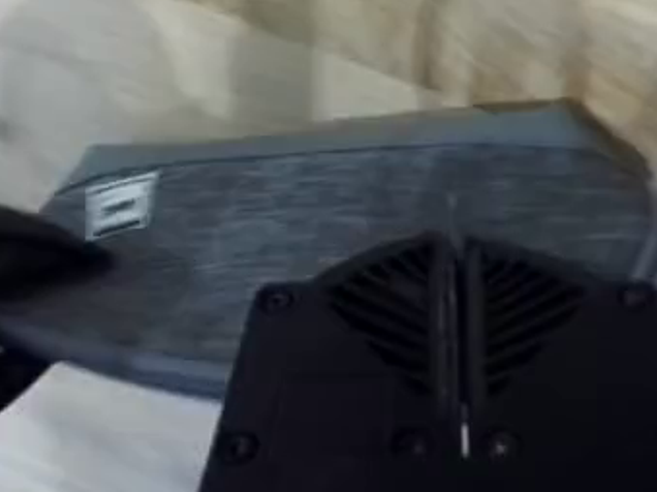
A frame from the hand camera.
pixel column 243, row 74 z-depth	10.9in
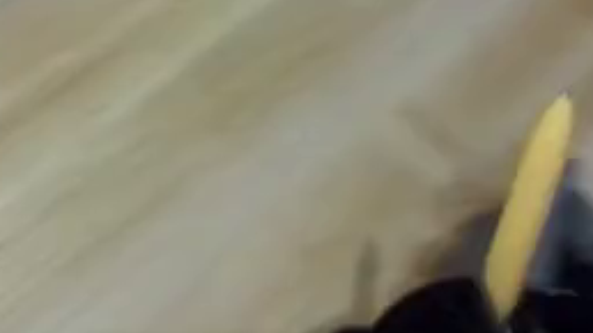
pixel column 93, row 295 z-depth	15.5in
